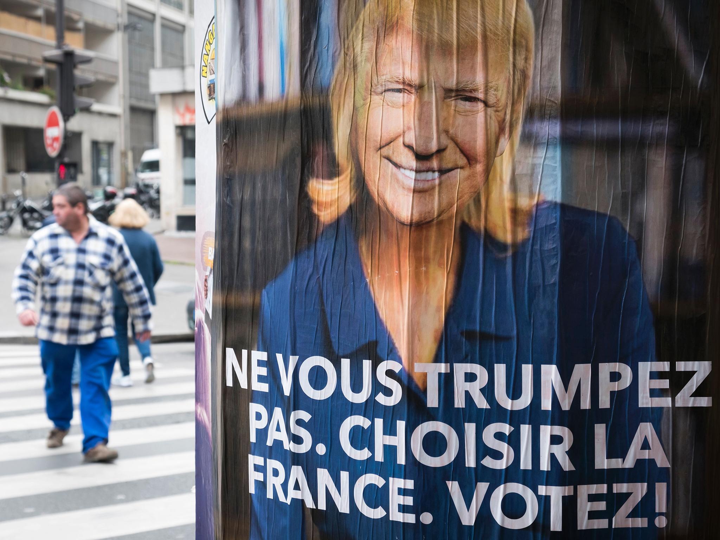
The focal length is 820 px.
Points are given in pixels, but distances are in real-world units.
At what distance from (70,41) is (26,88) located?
5.51 metres

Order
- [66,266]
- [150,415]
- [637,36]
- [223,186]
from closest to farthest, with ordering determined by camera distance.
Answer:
[637,36] → [223,186] → [66,266] → [150,415]

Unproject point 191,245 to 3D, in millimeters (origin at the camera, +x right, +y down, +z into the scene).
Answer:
(-4802, -706, 23500)

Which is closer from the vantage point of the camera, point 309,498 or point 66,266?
point 309,498

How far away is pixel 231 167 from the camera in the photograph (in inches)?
87.4

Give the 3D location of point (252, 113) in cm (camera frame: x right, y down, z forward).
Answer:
(-28, -41, 215)

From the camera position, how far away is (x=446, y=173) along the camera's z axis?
192 centimetres

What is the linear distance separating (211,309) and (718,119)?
142 centimetres

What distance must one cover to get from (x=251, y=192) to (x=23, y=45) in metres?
44.7

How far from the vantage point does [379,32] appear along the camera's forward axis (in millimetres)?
1938

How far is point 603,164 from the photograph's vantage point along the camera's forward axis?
1.88 metres

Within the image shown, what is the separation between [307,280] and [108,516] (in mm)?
3785

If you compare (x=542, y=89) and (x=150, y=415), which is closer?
(x=542, y=89)

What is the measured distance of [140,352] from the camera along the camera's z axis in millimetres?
9383

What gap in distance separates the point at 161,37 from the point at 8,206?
2518cm

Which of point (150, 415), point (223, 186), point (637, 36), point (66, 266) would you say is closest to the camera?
point (637, 36)

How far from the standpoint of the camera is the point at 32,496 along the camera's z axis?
18.4 ft

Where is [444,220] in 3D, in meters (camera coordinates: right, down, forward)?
(0.20, -0.12, 1.93)

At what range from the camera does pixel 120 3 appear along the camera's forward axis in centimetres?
5009

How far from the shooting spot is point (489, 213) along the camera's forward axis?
190 centimetres

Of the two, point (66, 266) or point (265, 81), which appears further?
point (66, 266)

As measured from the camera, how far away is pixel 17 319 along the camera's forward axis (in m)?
13.4

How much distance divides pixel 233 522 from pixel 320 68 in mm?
1249
